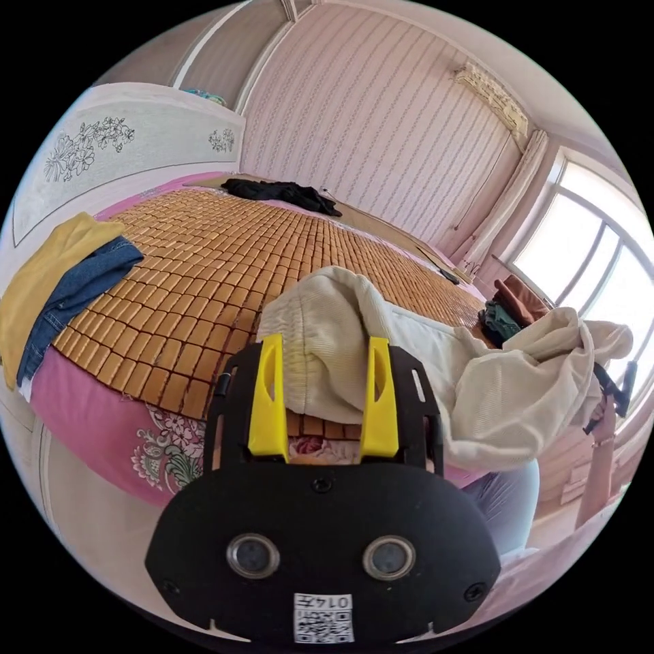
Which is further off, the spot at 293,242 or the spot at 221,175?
The spot at 221,175.
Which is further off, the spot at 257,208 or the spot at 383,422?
The spot at 257,208.
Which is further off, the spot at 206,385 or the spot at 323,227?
The spot at 323,227.
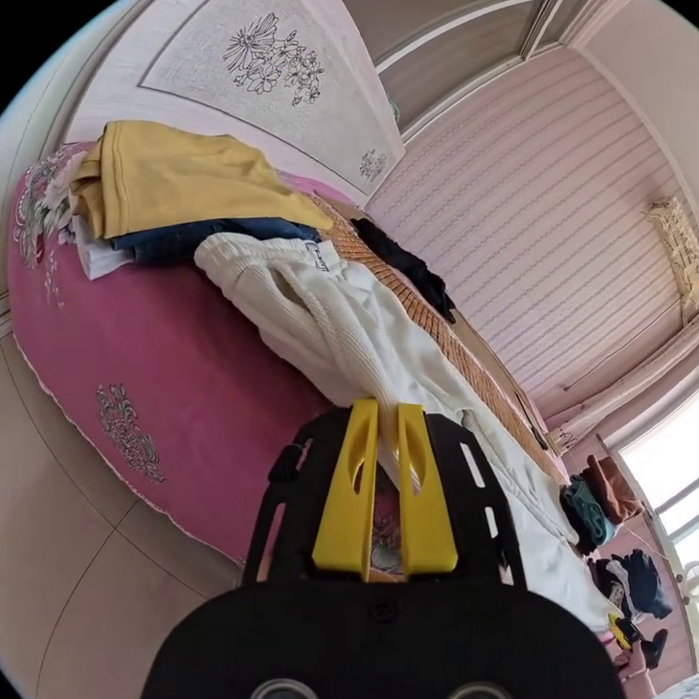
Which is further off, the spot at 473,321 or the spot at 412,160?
The spot at 473,321.
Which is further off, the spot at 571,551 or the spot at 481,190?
The spot at 481,190.
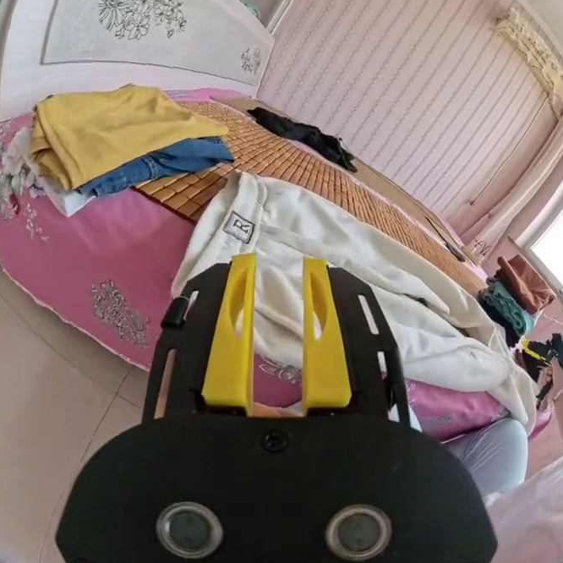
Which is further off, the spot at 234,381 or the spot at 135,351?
The spot at 135,351.
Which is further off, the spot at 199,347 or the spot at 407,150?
The spot at 407,150.
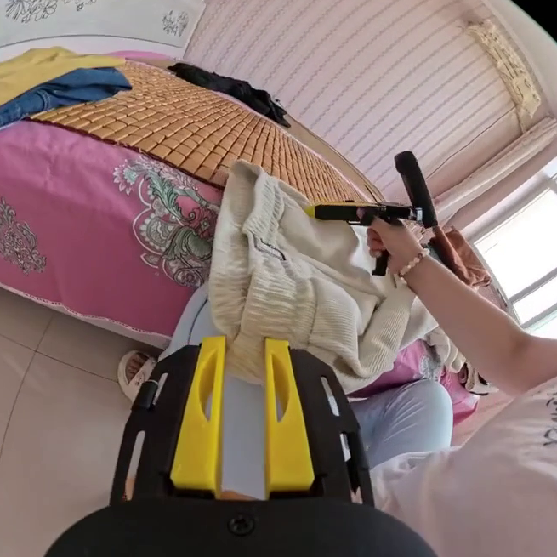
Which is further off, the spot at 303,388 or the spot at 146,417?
The spot at 303,388.
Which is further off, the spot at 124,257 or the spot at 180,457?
The spot at 124,257.
